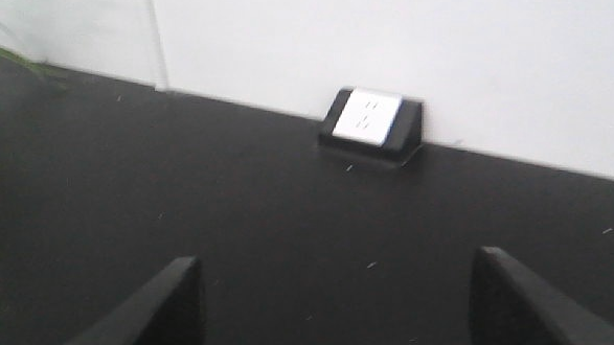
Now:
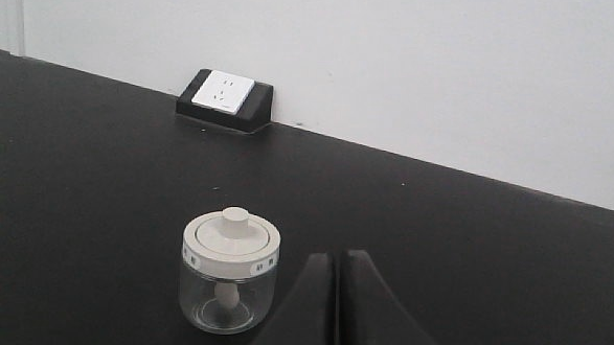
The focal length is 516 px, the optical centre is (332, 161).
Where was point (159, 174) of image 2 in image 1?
[309, 245]
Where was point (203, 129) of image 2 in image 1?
[349, 166]
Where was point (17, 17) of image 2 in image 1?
[157, 52]
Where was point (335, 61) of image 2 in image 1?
[498, 67]
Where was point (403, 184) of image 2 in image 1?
[609, 229]
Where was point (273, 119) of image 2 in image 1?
[425, 139]
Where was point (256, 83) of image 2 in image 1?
[404, 100]
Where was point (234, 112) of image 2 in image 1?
[382, 142]
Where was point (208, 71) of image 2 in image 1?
[348, 92]
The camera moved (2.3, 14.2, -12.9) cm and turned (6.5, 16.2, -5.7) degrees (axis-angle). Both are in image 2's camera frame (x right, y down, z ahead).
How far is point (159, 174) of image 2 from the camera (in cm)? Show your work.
Same point in image 1: (309, 245)
Lens distortion: small
With the camera's turn undone = (309, 245) rotated by (-6.5, -16.2, 5.7) degrees = (142, 303)
Disparity in y = 303 - 174 = 129 px
Pixels from centre = 303 - 161 = 142 px
Depth = (focal length · move down - pixels from centre · move ahead) / disparity = (516 · 14.2 - 142 · (-12.9)) / 129 = (7327.2 - (-1831.8)) / 129 = 9159 / 129 = 71.0 cm
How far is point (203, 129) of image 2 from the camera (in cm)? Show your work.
Same point in image 1: (349, 166)
Lens distortion: small
With the camera's turn undone = (349, 166) rotated by (-6.5, -16.2, 5.7) degrees = (196, 220)
Disparity in y = 220 - 129 = 91 px
Pixels from centre = 220 - 161 = 59 px
Depth = (focal length · move down - pixels from centre · move ahead) / disparity = (516 · 14.2 - 59 · (-12.9)) / 91 = (7327.2 - (-761.1)) / 91 = 8088.3 / 91 = 88.9 cm
